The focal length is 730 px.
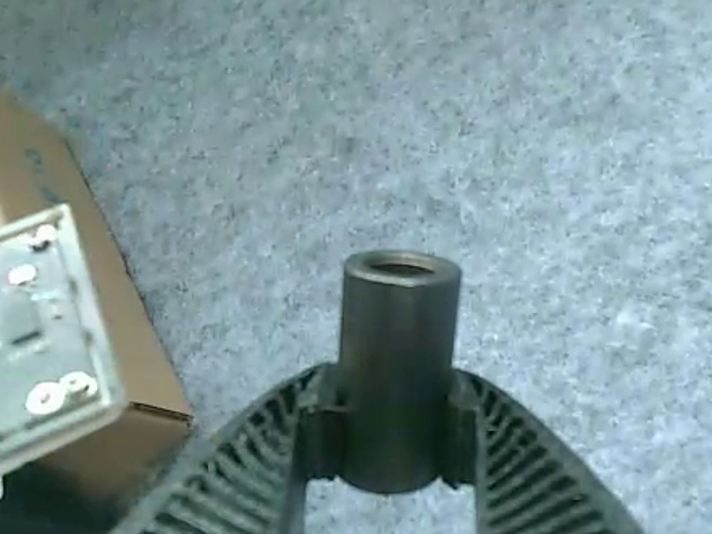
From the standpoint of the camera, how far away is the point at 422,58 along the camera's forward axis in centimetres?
23.7

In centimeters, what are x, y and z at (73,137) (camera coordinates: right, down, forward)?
(-11.4, -5.3, 31.1)

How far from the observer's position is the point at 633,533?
0.084 meters

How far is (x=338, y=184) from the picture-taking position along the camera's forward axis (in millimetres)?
237

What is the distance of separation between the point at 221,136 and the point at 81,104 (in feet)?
0.268

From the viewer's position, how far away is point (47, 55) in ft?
1.114

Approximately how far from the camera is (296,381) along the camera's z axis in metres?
0.117

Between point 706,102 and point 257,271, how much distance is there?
14.4cm

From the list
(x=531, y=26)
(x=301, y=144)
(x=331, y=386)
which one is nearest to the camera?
(x=331, y=386)

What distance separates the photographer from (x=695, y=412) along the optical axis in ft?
0.536

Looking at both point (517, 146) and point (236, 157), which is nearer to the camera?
point (517, 146)

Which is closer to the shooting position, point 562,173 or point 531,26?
point 562,173

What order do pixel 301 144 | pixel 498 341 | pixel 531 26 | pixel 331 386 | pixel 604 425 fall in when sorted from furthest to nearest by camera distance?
1. pixel 301 144
2. pixel 531 26
3. pixel 498 341
4. pixel 604 425
5. pixel 331 386

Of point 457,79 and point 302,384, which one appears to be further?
point 457,79

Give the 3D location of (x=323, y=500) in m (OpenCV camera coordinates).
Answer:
(-0.009, 0.064, 0.203)

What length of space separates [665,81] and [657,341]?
0.074 m

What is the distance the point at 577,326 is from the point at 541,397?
20 mm

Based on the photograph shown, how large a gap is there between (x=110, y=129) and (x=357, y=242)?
132mm

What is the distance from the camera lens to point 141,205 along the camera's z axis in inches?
10.93

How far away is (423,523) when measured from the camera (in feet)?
0.614

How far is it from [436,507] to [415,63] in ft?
0.455

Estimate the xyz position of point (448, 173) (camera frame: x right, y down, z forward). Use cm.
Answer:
(2.8, -2.8, 21.8)

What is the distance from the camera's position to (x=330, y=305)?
22.3 centimetres
